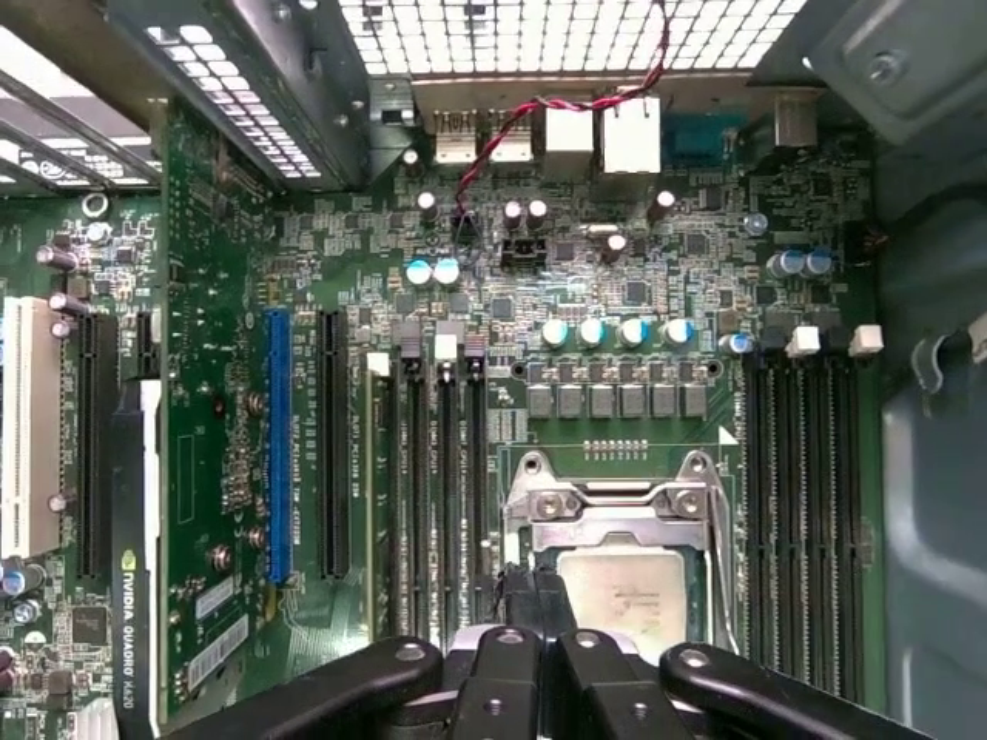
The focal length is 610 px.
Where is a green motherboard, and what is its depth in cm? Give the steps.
Position in the image: (344, 363)
Edge pixels: (60, 422), (877, 404)
Size in the image = √((877 - 60)² + (422 - 404)²) = 817 px
Real size ≈ 28.2 cm
Distance from the camera = focal length · real size / size in the image = 610 · 28.2 / 817 = 21.1 cm
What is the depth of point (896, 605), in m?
0.200
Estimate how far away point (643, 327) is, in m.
0.201
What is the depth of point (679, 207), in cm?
21.0
